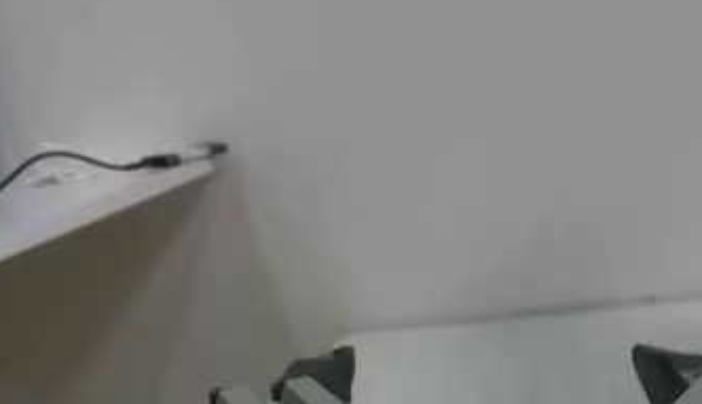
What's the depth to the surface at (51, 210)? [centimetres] 60.4 centimetres, roughly.
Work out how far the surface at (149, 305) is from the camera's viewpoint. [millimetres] Maybe 886 millimetres.
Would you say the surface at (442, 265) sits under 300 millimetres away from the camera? No
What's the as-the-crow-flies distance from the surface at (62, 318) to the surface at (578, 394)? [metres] I'd say 0.667 metres.
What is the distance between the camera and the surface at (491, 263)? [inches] The camera is 28.6 inches from the surface at (491, 263).
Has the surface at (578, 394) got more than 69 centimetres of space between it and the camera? No
